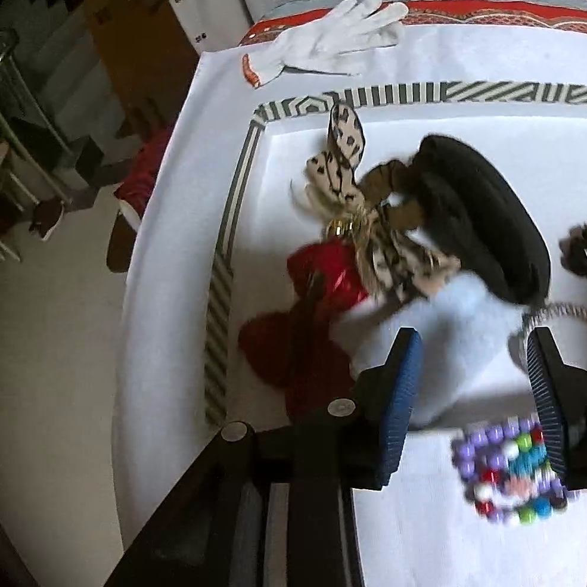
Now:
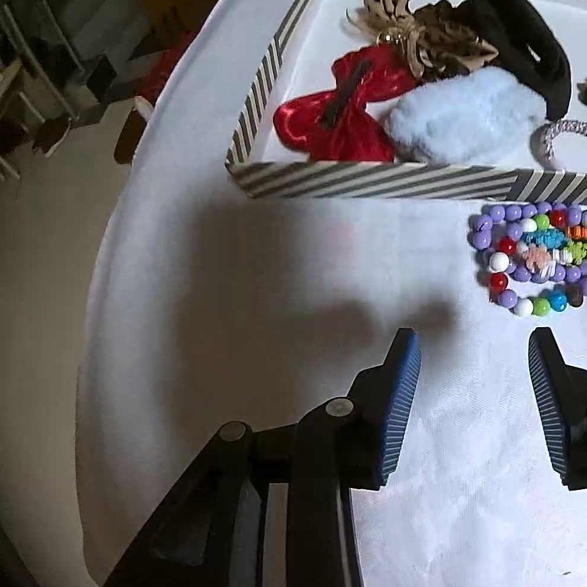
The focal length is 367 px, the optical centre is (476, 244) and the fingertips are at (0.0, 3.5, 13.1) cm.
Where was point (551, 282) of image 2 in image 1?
[536, 492]
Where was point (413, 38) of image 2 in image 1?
[365, 234]
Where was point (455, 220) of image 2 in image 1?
[438, 447]
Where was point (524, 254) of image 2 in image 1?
[507, 487]
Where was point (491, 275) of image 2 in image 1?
[478, 502]
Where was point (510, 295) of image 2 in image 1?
[497, 513]
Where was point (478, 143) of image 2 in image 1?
[449, 384]
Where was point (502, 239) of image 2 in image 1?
[484, 471]
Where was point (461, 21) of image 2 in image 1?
[418, 190]
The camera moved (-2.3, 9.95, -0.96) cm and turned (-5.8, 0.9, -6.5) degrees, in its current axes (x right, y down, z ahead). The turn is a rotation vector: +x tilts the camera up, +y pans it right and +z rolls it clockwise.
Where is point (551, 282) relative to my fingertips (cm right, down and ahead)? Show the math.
Match in image 1: (536, 492)
Lens distortion: too large to triangulate
Estimated depth ~ 18.6 cm
Right of the camera = (x - centre x) * depth / focal length = (551 - 476) * 18.6 / 367 = 3.8 cm
Down from the camera = (y - centre y) * depth / focal length = (282 - 244) * 18.6 / 367 = 1.9 cm
From the fingertips = (right, down, depth) - fingertips = (3.8, 1.9, 18.6) - (0.0, 3.5, 13.1) = (3.8, -1.6, 5.5) cm
Is that point where the fingertips would close? no
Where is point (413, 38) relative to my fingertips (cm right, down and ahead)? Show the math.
Match in image 1: (365, 234)
Lens distortion: too large to triangulate
Estimated depth ~ 20.7 cm
Right of the camera ~ -4.0 cm
Down from the camera ~ -13.3 cm
From the fingertips = (right, down, depth) - fingertips = (-4.0, -13.3, 20.7) - (0.0, 3.5, 13.1) = (-4.0, -16.8, 7.6) cm
Is that point where the fingertips would close? no
